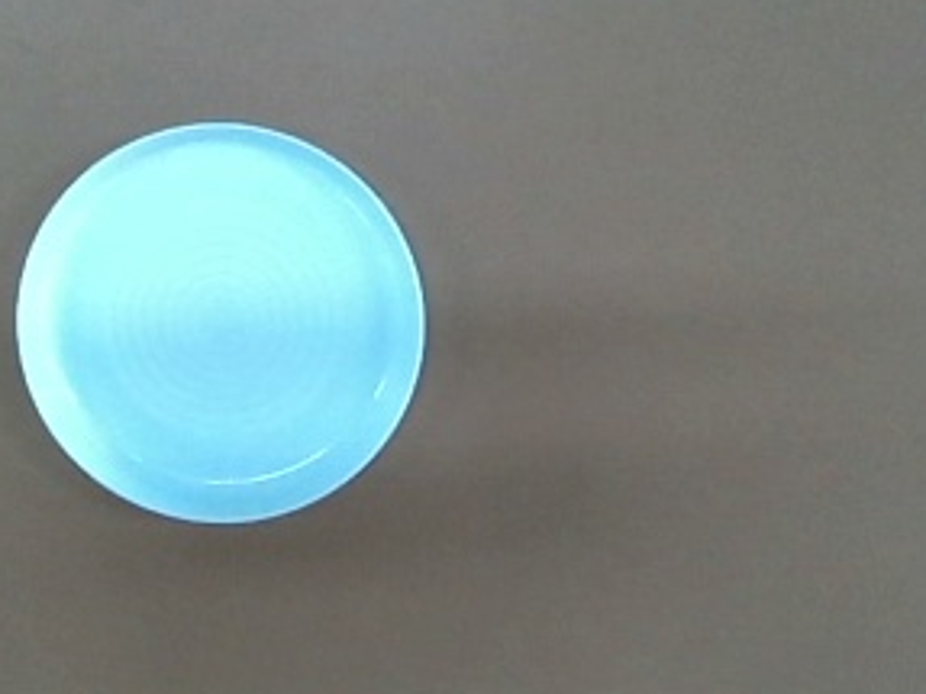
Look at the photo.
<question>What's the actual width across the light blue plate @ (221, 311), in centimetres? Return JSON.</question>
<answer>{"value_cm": 18}</answer>
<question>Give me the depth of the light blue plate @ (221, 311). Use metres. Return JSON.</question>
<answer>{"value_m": 0.58}</answer>
